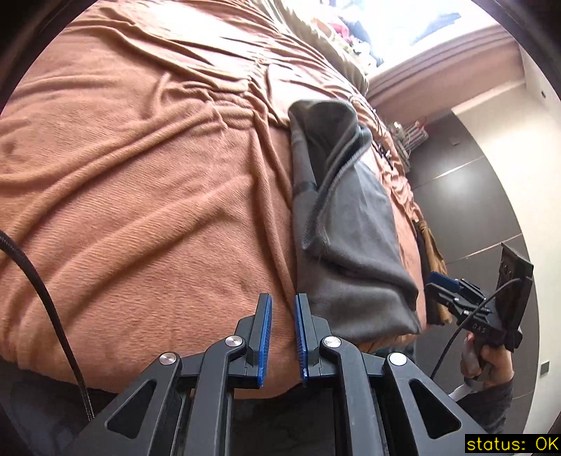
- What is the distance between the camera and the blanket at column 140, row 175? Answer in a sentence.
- The blanket at column 140, row 175 lies at roughly 12.2 cm from the camera.
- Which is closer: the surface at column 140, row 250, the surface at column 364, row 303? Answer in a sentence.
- Weighing the surface at column 140, row 250 against the surface at column 364, row 303 for camera distance, the nearer is the surface at column 140, row 250.
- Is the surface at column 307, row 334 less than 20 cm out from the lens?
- yes
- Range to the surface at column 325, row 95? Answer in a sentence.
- The depth at the surface at column 325, row 95 is 52.6 cm.
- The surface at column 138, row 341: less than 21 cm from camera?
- yes
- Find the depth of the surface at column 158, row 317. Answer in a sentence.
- The surface at column 158, row 317 is at a depth of 10.1 cm.
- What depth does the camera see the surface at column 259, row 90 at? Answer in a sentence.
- Measured from the camera, the surface at column 259, row 90 is 26.2 cm away.
